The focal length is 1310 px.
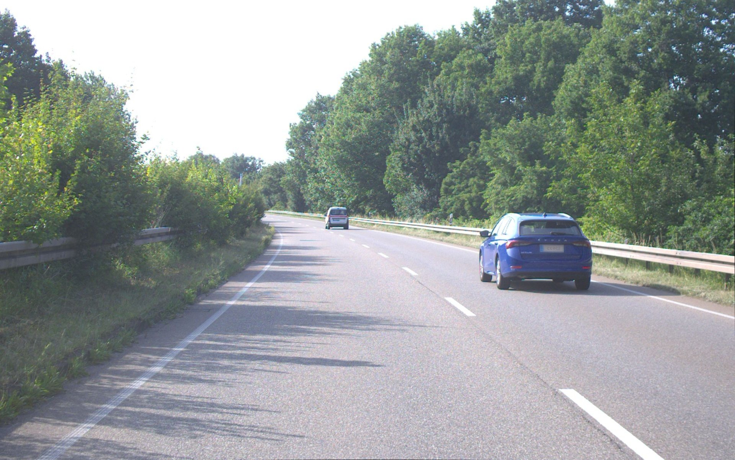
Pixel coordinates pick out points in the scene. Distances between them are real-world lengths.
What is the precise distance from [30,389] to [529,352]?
18.9 ft

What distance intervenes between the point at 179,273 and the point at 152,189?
4.21 m

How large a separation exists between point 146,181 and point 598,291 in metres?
8.90

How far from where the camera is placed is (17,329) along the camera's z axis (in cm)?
1248

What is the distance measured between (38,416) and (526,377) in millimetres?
4491

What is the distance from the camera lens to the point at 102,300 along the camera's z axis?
16.8 m

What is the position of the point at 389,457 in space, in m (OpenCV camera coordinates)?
(0.15, 1.42, 8.05)

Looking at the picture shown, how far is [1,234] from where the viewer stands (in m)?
14.2

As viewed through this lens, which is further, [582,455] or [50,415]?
[50,415]

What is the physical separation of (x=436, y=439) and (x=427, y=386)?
2542 mm

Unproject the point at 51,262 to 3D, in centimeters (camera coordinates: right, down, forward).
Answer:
(-388, 45, 1619)

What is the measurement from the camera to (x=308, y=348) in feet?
47.0

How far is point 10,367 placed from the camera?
10.6m

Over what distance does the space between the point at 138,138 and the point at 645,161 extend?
25945 millimetres

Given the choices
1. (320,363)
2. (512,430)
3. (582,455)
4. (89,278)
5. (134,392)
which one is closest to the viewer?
(582,455)

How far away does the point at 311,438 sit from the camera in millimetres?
8726

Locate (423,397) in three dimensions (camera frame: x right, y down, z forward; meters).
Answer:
(0.48, 1.39, 10.66)

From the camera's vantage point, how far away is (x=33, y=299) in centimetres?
1475

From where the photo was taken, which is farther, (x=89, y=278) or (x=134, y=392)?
(x=89, y=278)

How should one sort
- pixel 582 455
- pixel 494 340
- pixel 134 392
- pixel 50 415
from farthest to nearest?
pixel 494 340 > pixel 134 392 > pixel 50 415 > pixel 582 455

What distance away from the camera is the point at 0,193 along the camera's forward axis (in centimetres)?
1413

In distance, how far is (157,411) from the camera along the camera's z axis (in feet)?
32.3

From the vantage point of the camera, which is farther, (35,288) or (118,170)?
(118,170)
